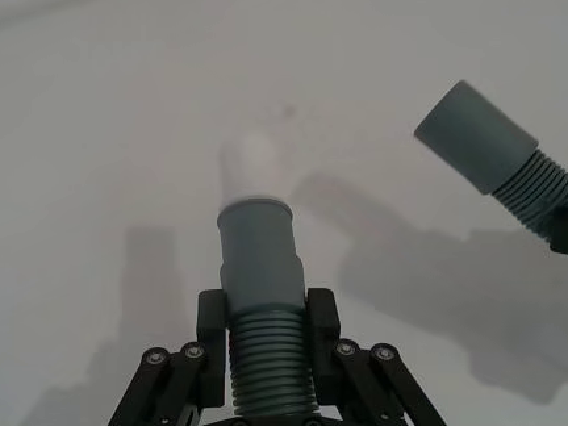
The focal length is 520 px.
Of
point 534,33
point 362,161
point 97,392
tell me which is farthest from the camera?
point 534,33

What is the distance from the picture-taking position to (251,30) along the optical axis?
0.336 metres

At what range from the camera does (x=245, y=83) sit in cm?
30.6

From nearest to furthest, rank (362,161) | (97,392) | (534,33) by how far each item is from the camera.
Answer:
(97,392), (362,161), (534,33)

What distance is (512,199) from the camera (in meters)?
0.197

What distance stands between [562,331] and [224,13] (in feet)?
0.878

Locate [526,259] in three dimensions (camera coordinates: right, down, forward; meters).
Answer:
(0.119, 0.023, 0.261)

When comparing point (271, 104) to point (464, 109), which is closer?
point (464, 109)

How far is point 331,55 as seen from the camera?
0.333m

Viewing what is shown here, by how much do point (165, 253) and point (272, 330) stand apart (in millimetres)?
98

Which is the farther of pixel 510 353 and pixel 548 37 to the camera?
pixel 548 37

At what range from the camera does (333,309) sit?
0.156 m

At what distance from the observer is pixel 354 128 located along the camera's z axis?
29.7 cm

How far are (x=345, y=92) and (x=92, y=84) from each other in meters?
0.146

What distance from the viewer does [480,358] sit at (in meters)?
0.224

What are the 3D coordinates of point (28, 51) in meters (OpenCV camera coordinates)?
(-0.149, -0.094, 0.296)

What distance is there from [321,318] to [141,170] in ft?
0.474

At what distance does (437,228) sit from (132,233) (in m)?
0.149

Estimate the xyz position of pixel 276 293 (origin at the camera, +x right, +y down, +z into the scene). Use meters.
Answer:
(-0.002, 0.025, 0.157)

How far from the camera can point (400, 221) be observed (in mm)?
261

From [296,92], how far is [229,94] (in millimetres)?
40

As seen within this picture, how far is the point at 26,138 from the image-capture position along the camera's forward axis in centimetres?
25.9
